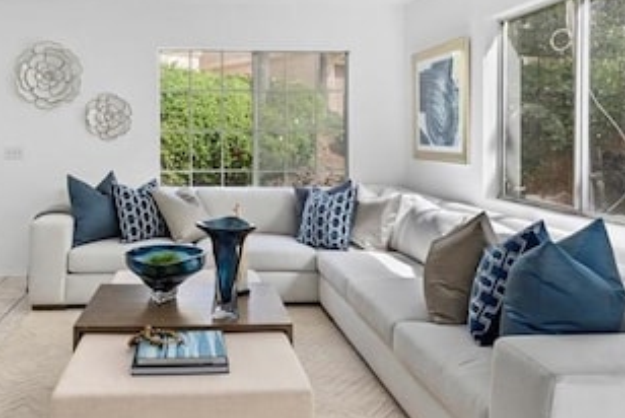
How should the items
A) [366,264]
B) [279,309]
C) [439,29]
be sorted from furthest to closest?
[439,29] → [366,264] → [279,309]

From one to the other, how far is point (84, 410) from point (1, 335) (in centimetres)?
207

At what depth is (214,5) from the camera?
5204 millimetres

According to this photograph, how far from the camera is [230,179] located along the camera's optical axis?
5.49 metres

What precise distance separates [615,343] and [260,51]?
13.3ft

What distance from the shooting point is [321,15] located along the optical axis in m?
5.46

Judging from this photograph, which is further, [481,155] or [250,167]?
[250,167]

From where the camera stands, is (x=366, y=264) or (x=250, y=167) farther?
(x=250, y=167)

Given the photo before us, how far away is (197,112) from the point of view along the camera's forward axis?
537cm

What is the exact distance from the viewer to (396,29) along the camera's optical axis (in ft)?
18.5

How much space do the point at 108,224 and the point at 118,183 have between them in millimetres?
417

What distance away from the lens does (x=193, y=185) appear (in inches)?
214

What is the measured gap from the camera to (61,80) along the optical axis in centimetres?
495

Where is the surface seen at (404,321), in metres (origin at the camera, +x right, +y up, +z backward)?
(0.38, -0.47, -2.86)

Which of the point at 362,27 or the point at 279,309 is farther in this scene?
the point at 362,27

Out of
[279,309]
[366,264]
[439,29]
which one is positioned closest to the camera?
[279,309]

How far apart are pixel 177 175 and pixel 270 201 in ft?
3.07

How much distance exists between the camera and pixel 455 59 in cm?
463

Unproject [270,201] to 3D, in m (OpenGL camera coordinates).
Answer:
(-0.35, 0.07, -5.02)

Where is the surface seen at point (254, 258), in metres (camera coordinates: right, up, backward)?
(-0.42, -0.34, -4.40)

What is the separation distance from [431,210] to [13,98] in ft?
11.3

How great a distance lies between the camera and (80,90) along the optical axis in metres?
5.01

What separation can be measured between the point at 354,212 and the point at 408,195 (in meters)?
0.41
